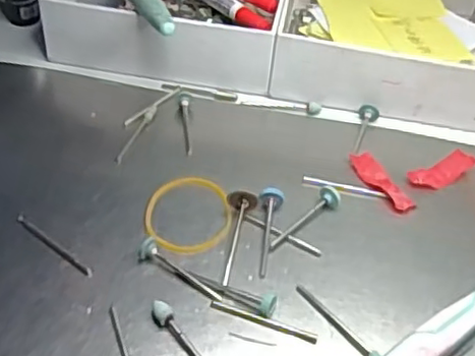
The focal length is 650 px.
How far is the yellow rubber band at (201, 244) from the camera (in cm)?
29.3
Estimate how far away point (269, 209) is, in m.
0.279
